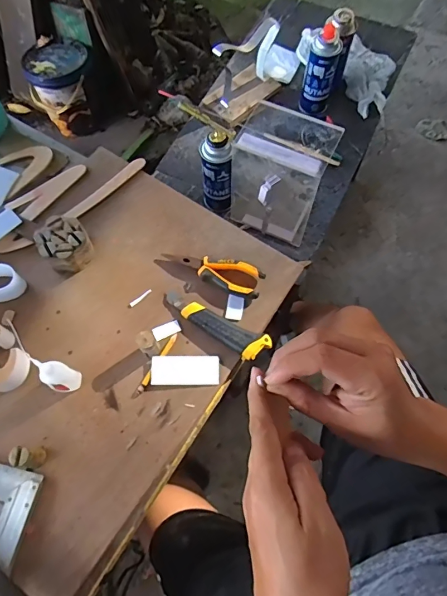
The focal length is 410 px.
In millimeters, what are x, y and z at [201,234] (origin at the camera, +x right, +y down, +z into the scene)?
(-35, -100, 651)

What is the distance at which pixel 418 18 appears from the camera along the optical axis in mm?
2017

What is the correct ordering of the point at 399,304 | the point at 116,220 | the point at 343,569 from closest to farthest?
the point at 343,569
the point at 116,220
the point at 399,304

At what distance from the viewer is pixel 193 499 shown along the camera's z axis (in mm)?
716

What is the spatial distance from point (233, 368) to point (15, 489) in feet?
1.031

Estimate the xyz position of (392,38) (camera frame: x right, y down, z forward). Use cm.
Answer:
(43.1, -66.3, 105.9)

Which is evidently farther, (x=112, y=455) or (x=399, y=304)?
(x=399, y=304)

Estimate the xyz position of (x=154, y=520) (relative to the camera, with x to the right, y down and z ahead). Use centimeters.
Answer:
(-11.1, 35.9, 66.8)

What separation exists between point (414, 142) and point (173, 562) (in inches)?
64.82

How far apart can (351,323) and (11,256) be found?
0.559 meters

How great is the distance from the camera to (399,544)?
0.450 m

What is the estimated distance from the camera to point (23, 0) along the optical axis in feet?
4.324

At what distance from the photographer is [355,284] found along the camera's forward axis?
1.464 metres

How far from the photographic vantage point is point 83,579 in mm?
490

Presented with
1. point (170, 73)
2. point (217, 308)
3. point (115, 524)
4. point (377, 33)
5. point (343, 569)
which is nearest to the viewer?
point (343, 569)

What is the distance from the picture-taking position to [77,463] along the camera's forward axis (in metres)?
0.539

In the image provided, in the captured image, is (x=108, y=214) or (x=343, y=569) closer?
(x=343, y=569)

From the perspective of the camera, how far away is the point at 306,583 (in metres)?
0.246

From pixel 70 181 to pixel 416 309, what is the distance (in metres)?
1.192

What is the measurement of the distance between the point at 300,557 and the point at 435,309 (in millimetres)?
1343

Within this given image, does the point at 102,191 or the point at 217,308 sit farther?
the point at 102,191

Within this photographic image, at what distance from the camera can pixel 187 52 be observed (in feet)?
5.434

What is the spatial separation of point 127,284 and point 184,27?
1.541m
